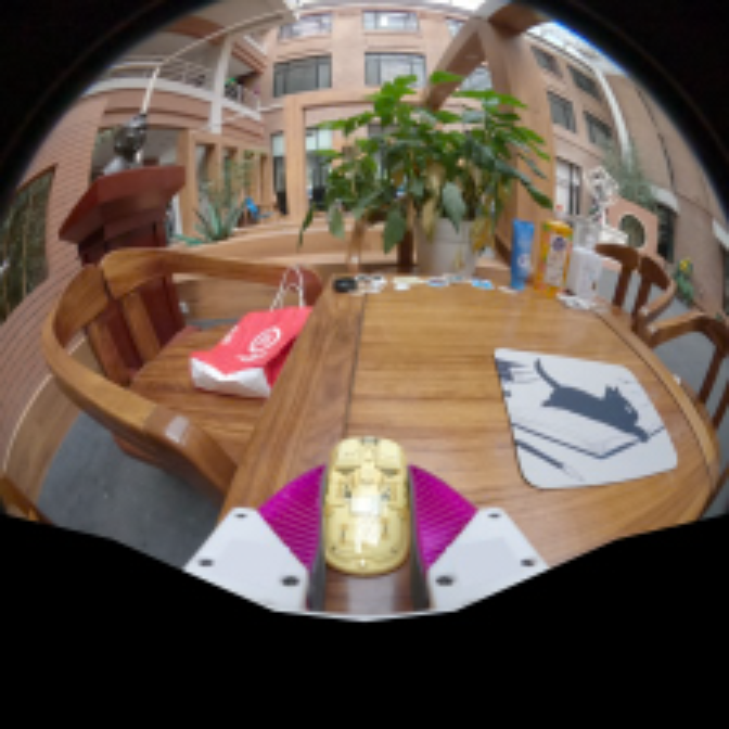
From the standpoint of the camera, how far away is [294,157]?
137.32 inches

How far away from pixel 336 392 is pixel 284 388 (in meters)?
0.056

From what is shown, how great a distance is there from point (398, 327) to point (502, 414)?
0.660 ft

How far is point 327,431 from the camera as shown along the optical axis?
24.0 centimetres

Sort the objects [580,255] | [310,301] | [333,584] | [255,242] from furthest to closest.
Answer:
[255,242] > [310,301] > [580,255] > [333,584]

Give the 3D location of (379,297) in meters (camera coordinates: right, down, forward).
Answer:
(0.025, -0.117, 0.497)

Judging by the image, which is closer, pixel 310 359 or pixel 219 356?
pixel 310 359

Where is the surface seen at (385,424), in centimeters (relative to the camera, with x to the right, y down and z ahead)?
(1.8, 5.4, 24.7)

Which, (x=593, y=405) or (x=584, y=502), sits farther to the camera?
(x=593, y=405)

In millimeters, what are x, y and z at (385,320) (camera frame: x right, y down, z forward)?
(31, -64, 417)

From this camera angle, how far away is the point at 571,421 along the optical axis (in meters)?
0.228

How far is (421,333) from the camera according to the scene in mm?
384

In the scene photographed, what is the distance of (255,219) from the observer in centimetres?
546.5

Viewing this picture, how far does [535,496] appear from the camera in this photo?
0.563 feet

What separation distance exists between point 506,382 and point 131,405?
0.445 metres

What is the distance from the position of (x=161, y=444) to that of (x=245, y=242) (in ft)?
6.609

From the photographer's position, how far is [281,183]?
6432 mm

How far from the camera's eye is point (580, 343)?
360mm

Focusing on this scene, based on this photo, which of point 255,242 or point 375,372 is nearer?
point 375,372

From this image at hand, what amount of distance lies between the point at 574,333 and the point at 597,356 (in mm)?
71

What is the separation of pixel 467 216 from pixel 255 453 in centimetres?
101.6

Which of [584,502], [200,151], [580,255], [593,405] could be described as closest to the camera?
[584,502]

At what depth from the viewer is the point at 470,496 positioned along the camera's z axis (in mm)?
181
